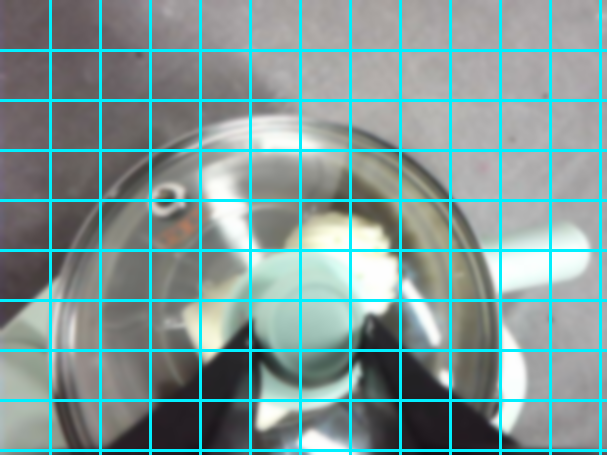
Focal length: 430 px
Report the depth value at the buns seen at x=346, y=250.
about 172 mm
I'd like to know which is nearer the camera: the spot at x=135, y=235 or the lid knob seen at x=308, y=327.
the lid knob seen at x=308, y=327
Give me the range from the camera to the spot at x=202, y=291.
about 186 mm
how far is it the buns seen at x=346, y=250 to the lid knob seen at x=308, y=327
about 67 mm
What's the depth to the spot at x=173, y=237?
about 172 mm
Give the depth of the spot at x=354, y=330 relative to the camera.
about 110 mm
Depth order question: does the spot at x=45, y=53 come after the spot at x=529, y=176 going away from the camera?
no
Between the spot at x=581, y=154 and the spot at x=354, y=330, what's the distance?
about 351 mm
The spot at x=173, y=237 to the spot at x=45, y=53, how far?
about 207 mm
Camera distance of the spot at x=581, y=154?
about 369 mm
